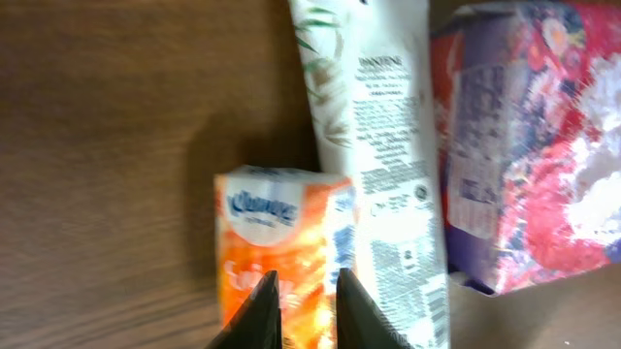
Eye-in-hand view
In this view, are the fingertips located to the right of the white tube at column 363, row 38? Return a boolean.
Answer: false
Quick check: is the hand left or right of the pink-and-purple packet at column 527, row 54 in the frame?
Answer: left
